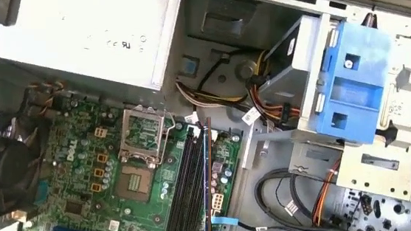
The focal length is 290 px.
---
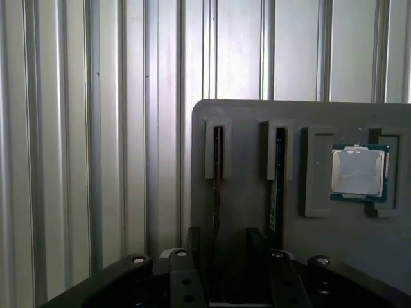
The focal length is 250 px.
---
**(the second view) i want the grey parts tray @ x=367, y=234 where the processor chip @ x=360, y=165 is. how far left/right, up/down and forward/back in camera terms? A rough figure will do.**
Left by 12 mm / up by 48 mm / back by 12 mm.

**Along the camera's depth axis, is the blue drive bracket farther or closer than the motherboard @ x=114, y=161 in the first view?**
Closer.

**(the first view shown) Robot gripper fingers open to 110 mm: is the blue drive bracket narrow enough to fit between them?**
Yep.

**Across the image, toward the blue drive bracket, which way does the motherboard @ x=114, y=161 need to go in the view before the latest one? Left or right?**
Right.

